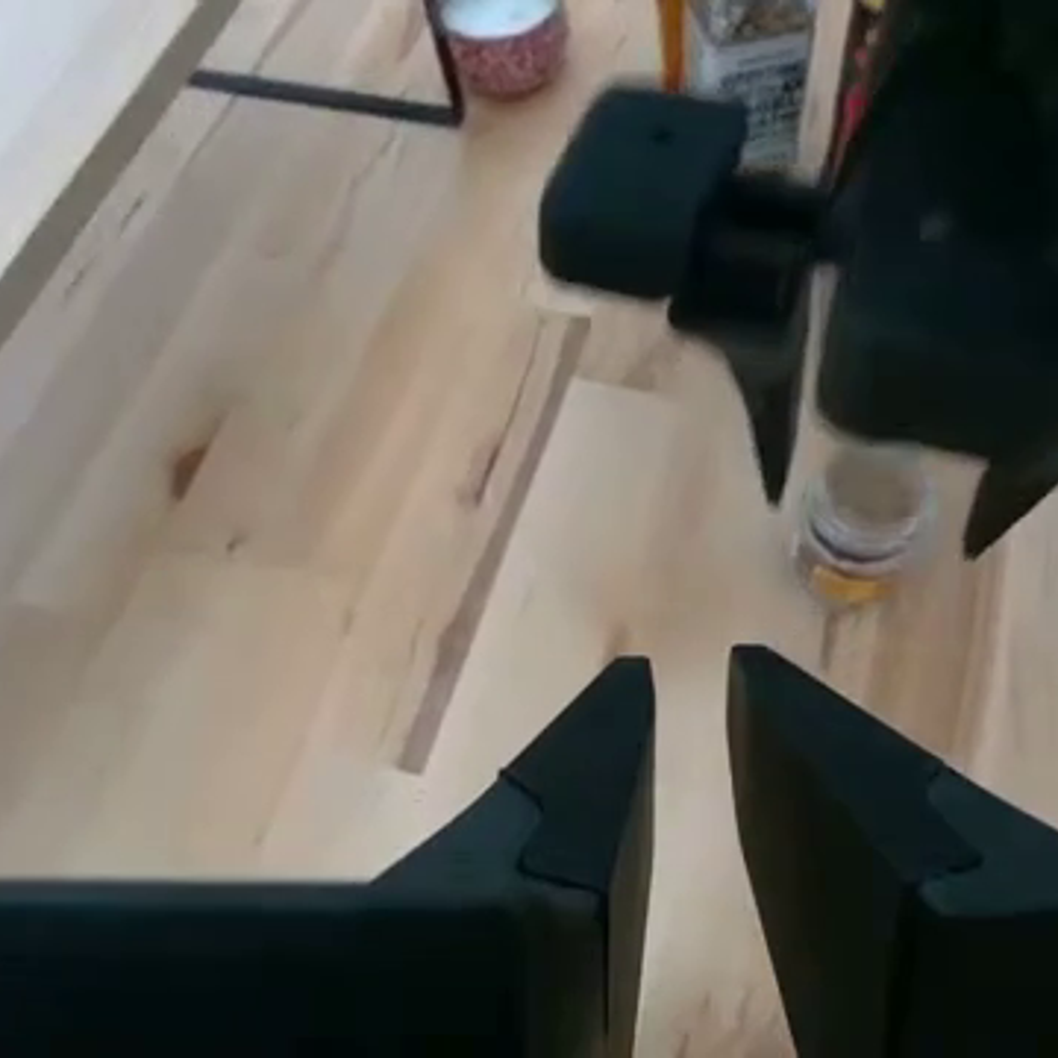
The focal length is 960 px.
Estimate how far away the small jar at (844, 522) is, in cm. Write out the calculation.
Physical size ≈ 3.8 cm
Edge pixels: (801, 515), (923, 535)
Apparent size = sqrt((923 - 801)^2 + (535 - 515)^2) = 124 px
Depth = focal length * physical size / apparent size = 960 * 3.8 / 124 = 29.4 cm
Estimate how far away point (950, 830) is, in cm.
6.6
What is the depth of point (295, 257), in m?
0.42
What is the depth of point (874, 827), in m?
0.07
